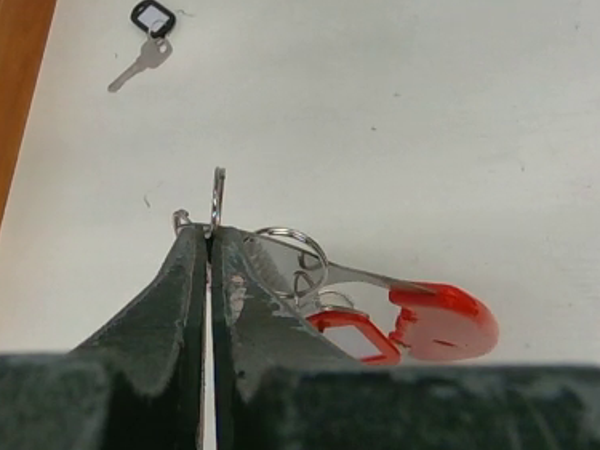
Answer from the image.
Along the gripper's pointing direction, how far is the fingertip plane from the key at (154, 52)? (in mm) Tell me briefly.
Close to 241 mm.
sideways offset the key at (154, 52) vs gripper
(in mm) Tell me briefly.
Approximately 39 mm left.
